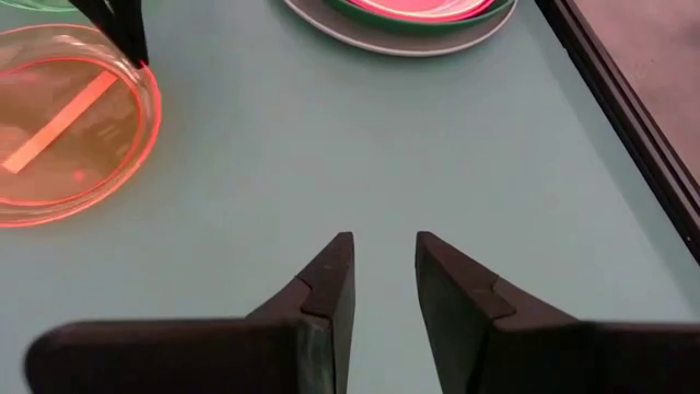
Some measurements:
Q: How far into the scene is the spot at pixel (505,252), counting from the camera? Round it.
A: The depth is 0.26 m.
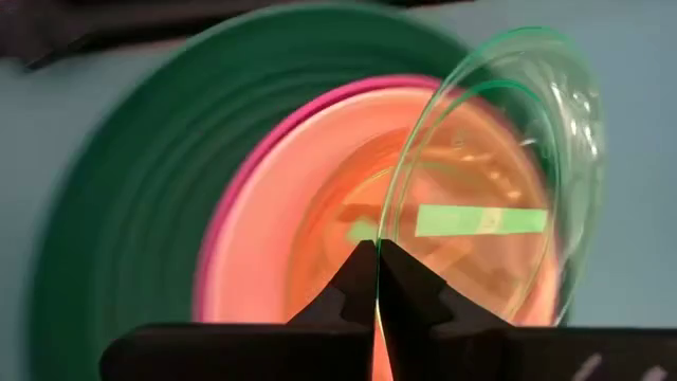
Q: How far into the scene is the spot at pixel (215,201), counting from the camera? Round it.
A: The depth is 0.16 m.
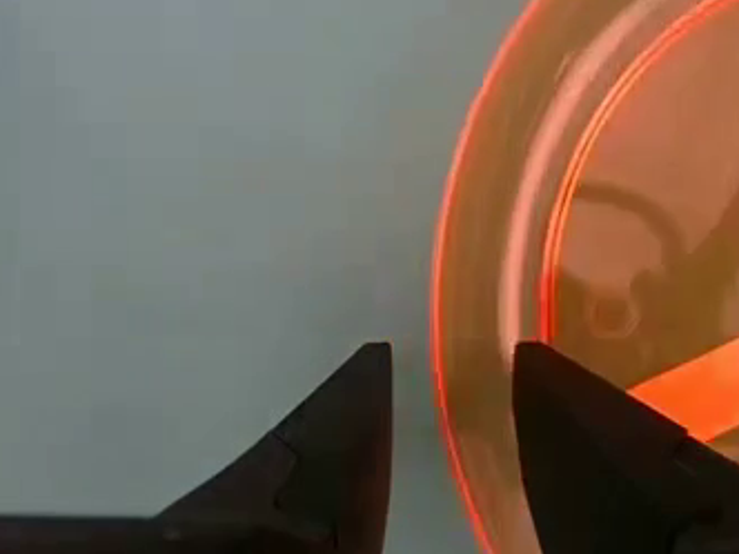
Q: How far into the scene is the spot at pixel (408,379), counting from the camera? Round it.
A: The depth is 0.12 m.
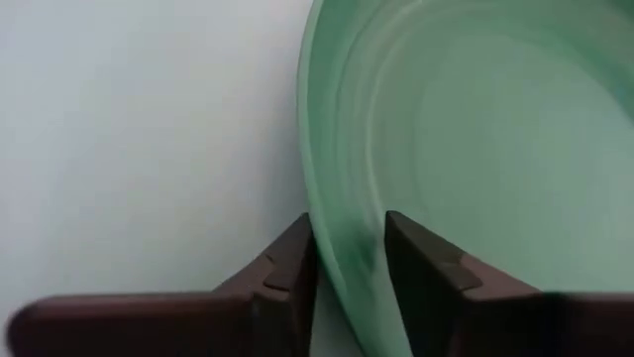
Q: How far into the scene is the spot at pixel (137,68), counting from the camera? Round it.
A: The depth is 0.12 m.
